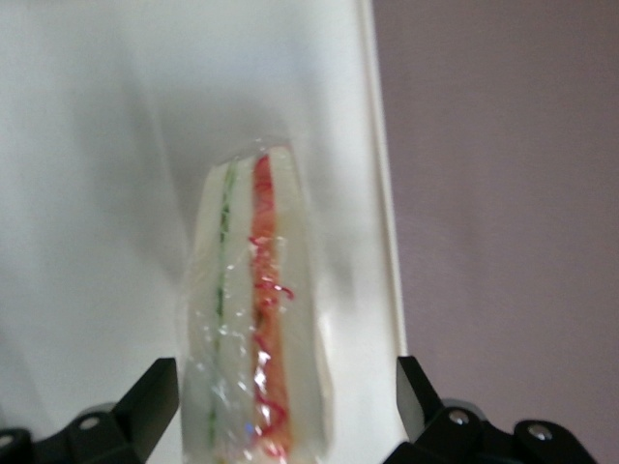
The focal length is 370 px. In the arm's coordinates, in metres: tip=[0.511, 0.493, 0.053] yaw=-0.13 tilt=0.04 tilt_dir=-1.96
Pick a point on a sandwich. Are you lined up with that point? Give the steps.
Sandwich: pixel (253, 319)
Where the gripper would land: (290, 360)
Error right in the picture ≈ -0.012 m
Error up in the picture ≈ 0.024 m
Picture right, in the arm's axes = (cos(yaw), sin(yaw)) = (cos(-0.13), sin(-0.13)) = (0.992, -0.130)
Picture up, in the arm's axes = (-sin(yaw), cos(yaw)) = (0.130, 0.992)
Move = error right * picture right + error up * picture up = -0.012 * (0.992, -0.130) + 0.024 * (0.130, 0.992) = (-0.009, 0.025) m
Goal = tip + move = (0.511, 0.493) + (-0.009, 0.025) = (0.502, 0.518) m
Distance to move = sqrt((-0.009)^2 + 0.025^2) = 0.027 m
Lined up (within 0.02 m)? 0.027 >= 0.02, so no
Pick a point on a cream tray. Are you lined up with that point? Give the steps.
Cream tray: pixel (97, 145)
Where the gripper would land: (290, 360)
Error right in the picture ≈ -0.107 m
Error up in the picture ≈ 0.094 m
Picture right, in the arm's axes = (cos(yaw), sin(yaw)) = (cos(-0.13), sin(-0.13)) = (0.992, -0.130)
Picture up, in the arm's axes = (-sin(yaw), cos(yaw)) = (0.130, 0.992)
Move = error right * picture right + error up * picture up = -0.107 * (0.992, -0.130) + 0.094 * (0.130, 0.992) = (-0.094, 0.107) m
Goal = tip + move = (0.511, 0.493) + (-0.094, 0.107) = (0.417, 0.600) m
Distance to move = sqrt((-0.094)^2 + 0.107^2) = 0.142 m
Lined up (within 0.02 m)? 0.142 >= 0.02, so no
